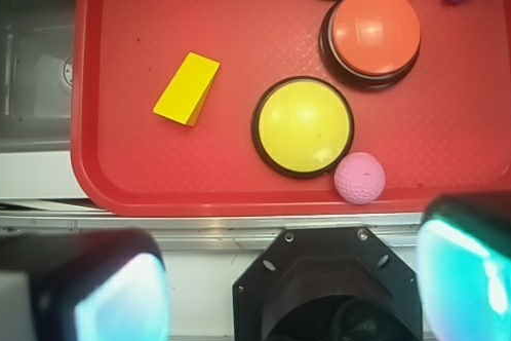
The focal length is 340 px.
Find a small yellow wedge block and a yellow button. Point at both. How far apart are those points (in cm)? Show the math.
Small yellow wedge block: at (188, 88), depth ≈ 28.2 cm
Yellow button: at (303, 125), depth ≈ 26.4 cm
Offset in the image plane ≈ 10.1 cm
Depth offset = 28.2 − 26.4 = 1.8 cm
Straight-line distance = √(offset in the image plane² + depth offset²) = √(10.1² + 1.8²) = 10.3 cm
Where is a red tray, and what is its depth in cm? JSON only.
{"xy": [478, 134], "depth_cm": 29.7}
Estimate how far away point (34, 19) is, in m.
0.30
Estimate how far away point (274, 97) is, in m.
0.27
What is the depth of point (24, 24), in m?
0.30
